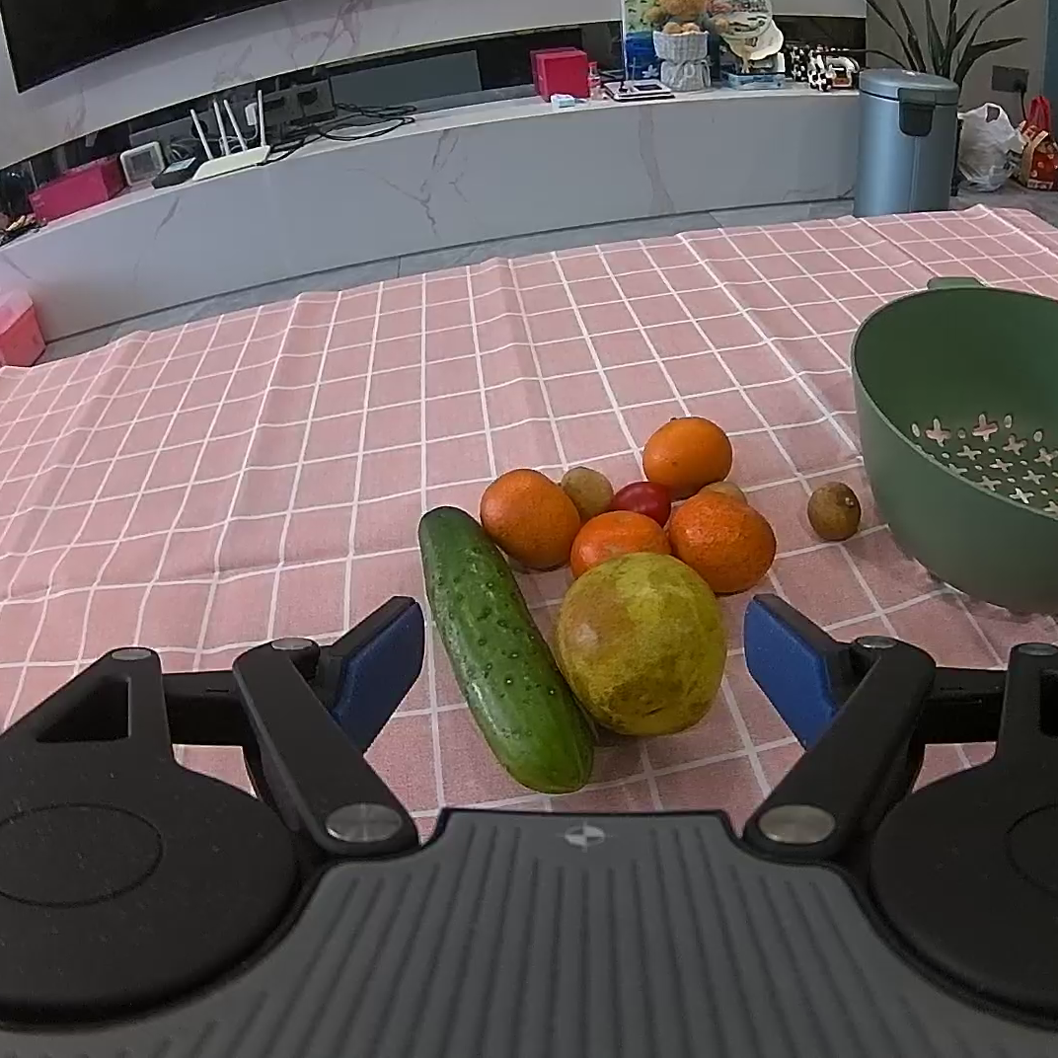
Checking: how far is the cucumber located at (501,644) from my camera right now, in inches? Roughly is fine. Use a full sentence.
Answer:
In camera coordinates, the cucumber located at (501,644) has a depth of 10in.
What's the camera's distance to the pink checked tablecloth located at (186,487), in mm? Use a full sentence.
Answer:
The pink checked tablecloth located at (186,487) lies at roughly 415mm from the camera.
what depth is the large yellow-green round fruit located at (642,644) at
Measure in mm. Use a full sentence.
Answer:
Relative to the camera, the large yellow-green round fruit located at (642,644) sits at a depth of 235mm.
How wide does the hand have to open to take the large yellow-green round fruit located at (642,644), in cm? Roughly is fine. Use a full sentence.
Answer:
The true width of the large yellow-green round fruit located at (642,644) is 6cm.
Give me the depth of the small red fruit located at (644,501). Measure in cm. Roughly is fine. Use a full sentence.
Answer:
In this image, the depth of the small red fruit located at (644,501) is roughly 34cm.
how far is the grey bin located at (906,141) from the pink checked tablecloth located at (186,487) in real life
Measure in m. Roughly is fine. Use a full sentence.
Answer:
The pink checked tablecloth located at (186,487) and the grey bin located at (906,141) sit about 1.58m from each other.
